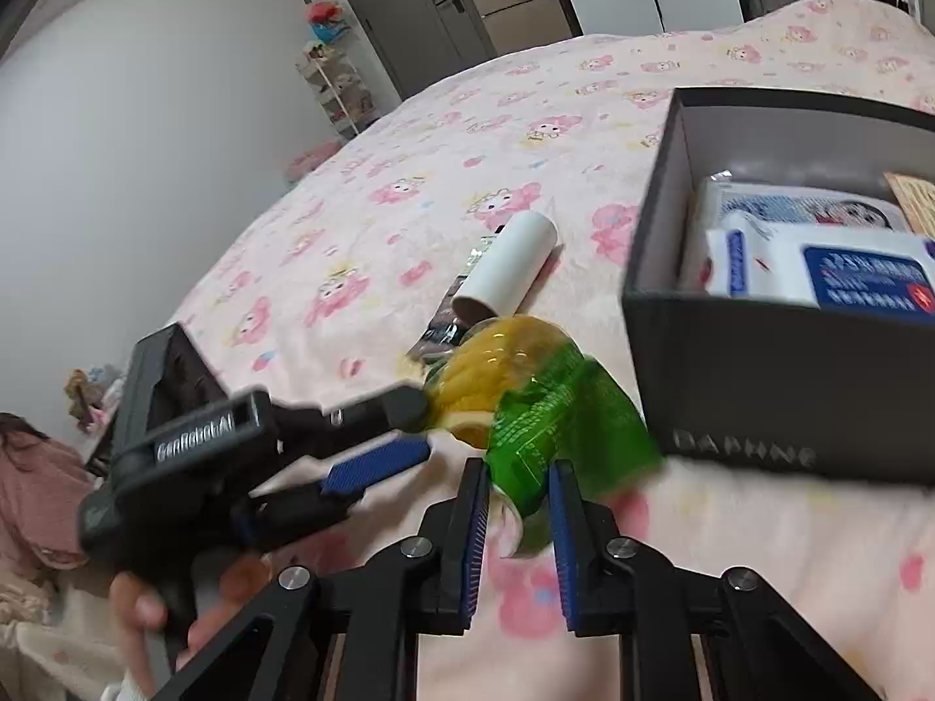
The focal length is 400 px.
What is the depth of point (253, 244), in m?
0.688
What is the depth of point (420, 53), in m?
2.081
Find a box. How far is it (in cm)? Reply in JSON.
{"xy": [771, 386], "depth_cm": 12.3}
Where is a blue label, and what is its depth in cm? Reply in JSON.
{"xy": [851, 279], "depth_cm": 13.0}
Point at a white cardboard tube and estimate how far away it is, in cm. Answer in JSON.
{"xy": [502, 277], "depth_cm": 27.0}
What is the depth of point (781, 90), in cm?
19.1
